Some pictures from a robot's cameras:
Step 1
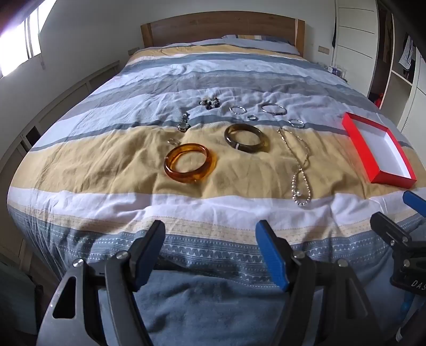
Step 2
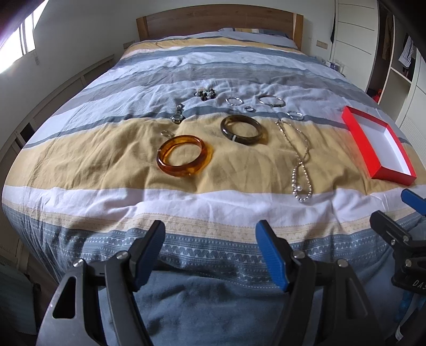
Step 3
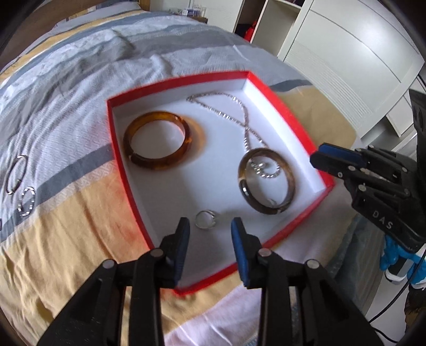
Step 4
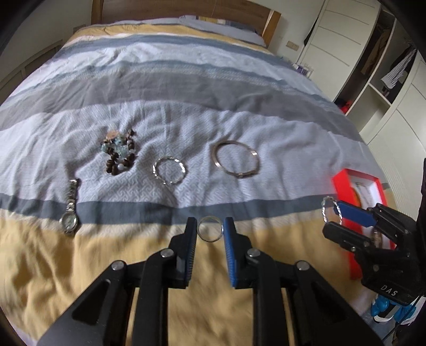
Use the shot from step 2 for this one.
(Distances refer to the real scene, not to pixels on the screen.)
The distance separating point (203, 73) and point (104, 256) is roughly 0.562 meters.
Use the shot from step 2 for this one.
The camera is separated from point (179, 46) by 1.011 meters.
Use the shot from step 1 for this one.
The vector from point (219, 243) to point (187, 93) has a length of 0.437 meters.
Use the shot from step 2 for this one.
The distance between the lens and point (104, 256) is 0.139 meters.
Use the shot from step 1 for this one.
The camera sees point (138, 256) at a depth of 0.071 meters.
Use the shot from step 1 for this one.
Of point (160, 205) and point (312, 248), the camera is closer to point (312, 248).
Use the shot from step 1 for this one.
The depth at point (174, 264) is 0.153 meters.
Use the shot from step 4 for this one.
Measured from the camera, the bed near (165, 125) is 0.223 meters away.
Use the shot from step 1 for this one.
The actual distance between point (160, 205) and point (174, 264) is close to 0.081 meters.
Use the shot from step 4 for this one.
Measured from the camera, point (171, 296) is 0.113 meters away.
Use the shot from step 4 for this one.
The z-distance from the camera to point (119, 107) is 0.223 meters.
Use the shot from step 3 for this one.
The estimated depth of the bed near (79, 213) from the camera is 0.120 meters.
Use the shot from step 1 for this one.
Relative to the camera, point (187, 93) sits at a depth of 0.440 meters.
